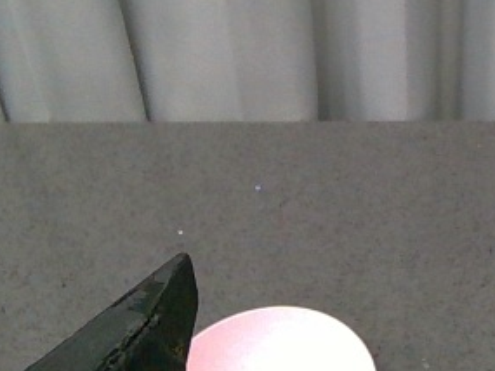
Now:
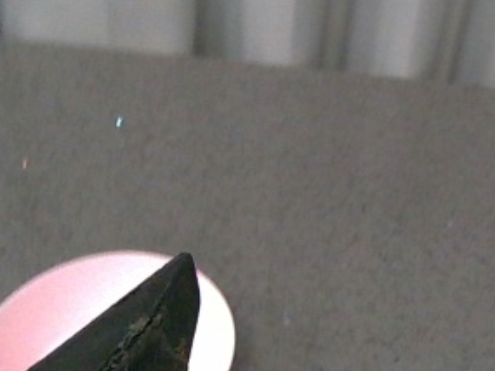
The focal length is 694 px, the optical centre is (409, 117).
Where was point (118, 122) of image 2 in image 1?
[257, 187]
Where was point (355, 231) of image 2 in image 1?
[484, 274]
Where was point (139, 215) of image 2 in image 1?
[283, 273]
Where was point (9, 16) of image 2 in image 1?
[157, 102]
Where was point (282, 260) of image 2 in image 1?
[416, 307]
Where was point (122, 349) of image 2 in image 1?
on the gripper
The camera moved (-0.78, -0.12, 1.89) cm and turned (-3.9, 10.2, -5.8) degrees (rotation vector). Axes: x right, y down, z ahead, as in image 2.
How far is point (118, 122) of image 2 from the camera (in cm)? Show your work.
Same point in image 1: (257, 187)
Lens distortion: small
With the camera's turn undone = (257, 187) rotated by (3.9, -10.2, 5.8) degrees = (117, 119)
Shift in y = 119 - 122 = -3 px, too small to triangulate
Depth by eye ≈ 55.7 cm
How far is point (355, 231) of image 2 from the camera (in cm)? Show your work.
Same point in image 1: (484, 274)
Lens distortion: small
With the camera's turn undone = (484, 274) rotated by (3.9, -10.2, 5.8) degrees = (346, 225)
Shift in x = 346 - 355 = -9 px, too small to triangulate
Depth by eye ≈ 50.3 cm
